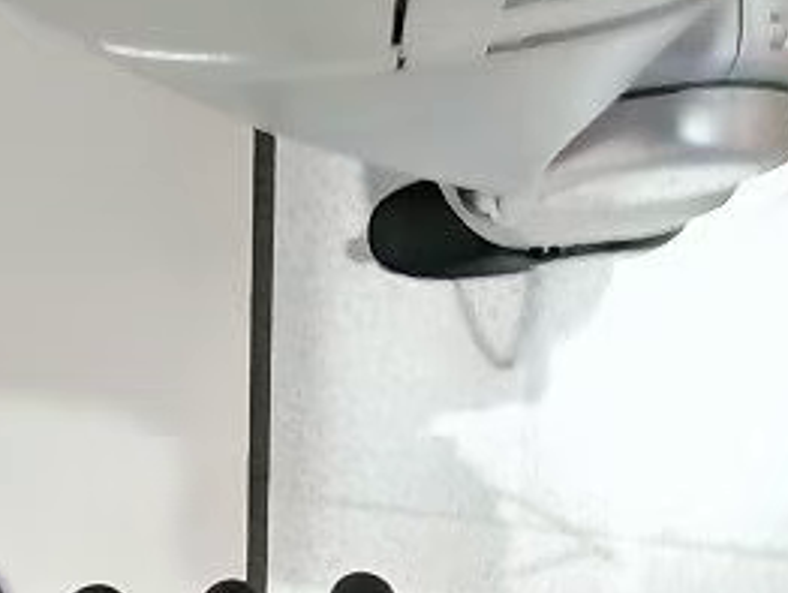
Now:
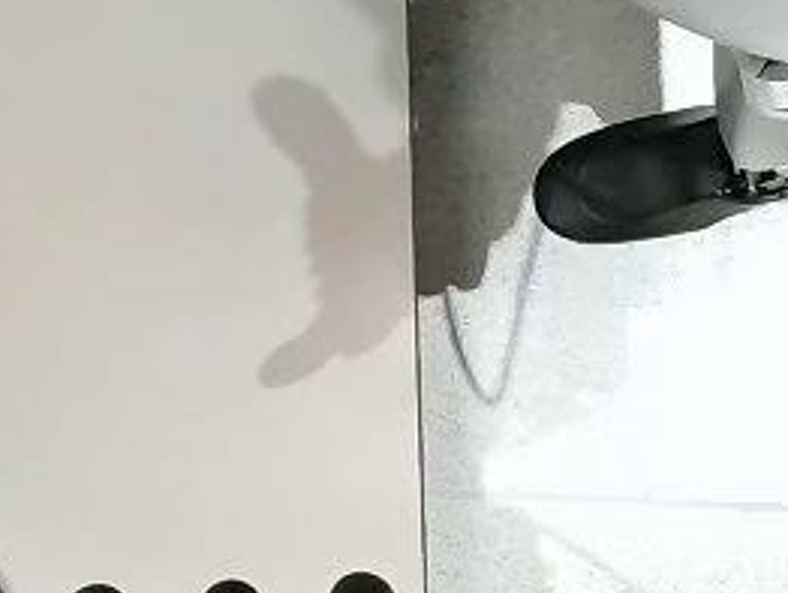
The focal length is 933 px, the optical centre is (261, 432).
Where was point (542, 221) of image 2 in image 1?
[376, 257]
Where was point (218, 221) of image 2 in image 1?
[17, 261]
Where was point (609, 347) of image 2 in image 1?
[439, 376]
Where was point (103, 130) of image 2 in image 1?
out of view
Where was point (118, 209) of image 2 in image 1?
out of view
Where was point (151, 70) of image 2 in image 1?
out of view
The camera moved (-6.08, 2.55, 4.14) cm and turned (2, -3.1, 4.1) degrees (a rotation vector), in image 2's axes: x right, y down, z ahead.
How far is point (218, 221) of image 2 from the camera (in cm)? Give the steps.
In image 1: (17, 261)
Lens distortion: small
Without the rotation = (17, 261) rotated by (-2, 3.1, -4.1) degrees = (61, 312)
Shift in x = 61 − 218 = -157 px
Pixels from centre = 61 − 261 = -200 px
Depth = (focal length × move right − pixels from centre × move ahead) / shift = (933 × (-6.08) − (-200) × 4.14) / (-157) = (-5672.64 − (-828)) / (-157) = -4844.64 / (-157) = 30.9 cm
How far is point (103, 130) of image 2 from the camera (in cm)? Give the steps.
In image 1: out of view, so can't triangulate
Depth ≈ 25.0 cm
